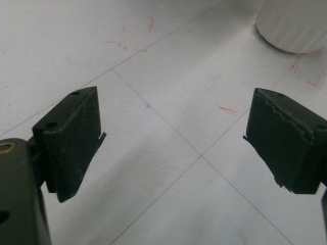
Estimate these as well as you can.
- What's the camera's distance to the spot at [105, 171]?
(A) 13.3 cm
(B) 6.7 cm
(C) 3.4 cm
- A
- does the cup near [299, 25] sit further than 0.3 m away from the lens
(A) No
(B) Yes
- A
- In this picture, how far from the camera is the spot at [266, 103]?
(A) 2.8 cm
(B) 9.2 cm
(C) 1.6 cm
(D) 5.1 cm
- B
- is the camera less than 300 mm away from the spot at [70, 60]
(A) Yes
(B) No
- A
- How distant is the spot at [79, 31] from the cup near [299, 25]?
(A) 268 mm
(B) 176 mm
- B
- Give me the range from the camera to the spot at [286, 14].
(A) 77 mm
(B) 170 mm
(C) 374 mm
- B
